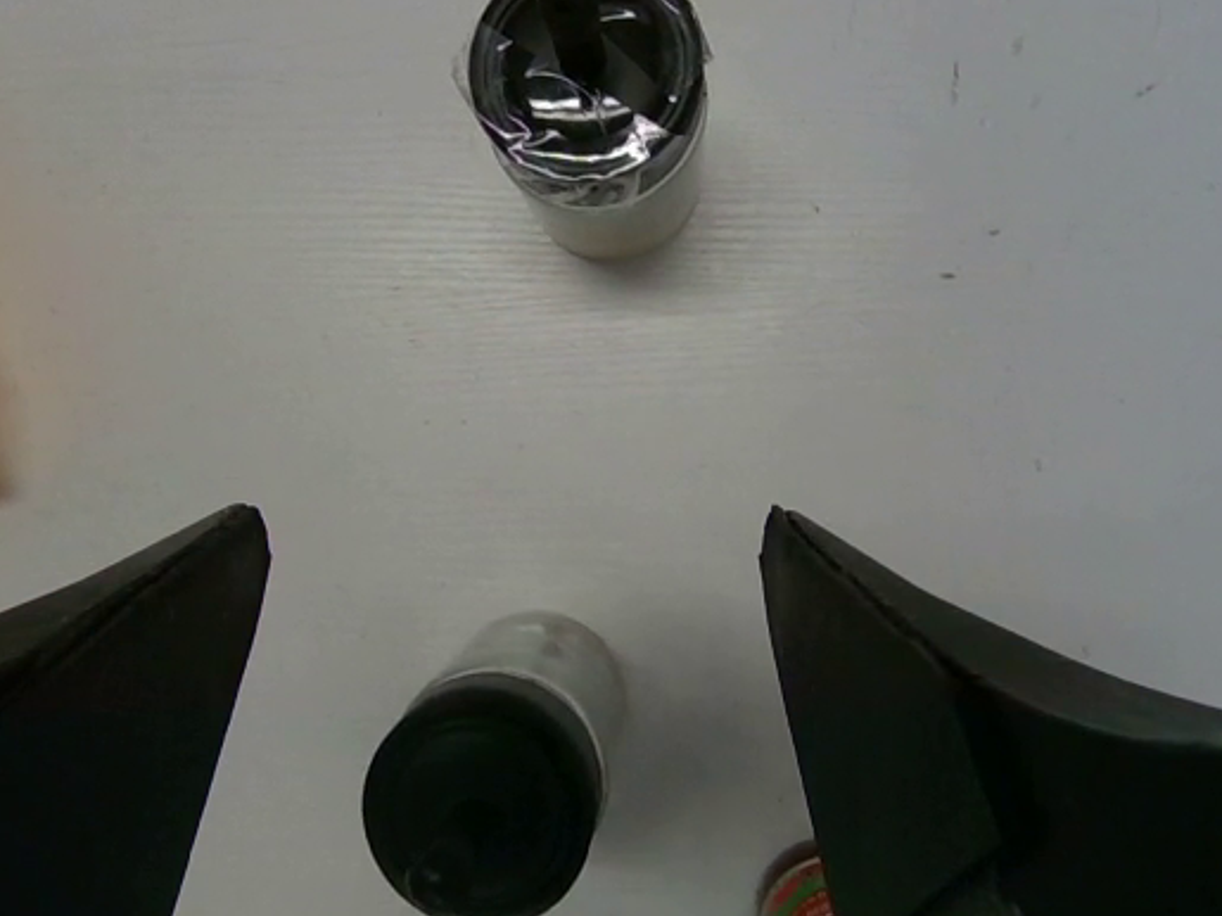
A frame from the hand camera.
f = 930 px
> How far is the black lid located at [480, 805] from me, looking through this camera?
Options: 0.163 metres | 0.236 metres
0.236 metres
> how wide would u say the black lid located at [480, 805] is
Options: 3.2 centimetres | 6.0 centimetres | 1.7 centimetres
6.0 centimetres
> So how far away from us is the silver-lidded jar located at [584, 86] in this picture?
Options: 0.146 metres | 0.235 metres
0.235 metres
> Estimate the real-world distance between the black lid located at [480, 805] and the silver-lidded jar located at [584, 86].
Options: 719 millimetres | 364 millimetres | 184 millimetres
184 millimetres
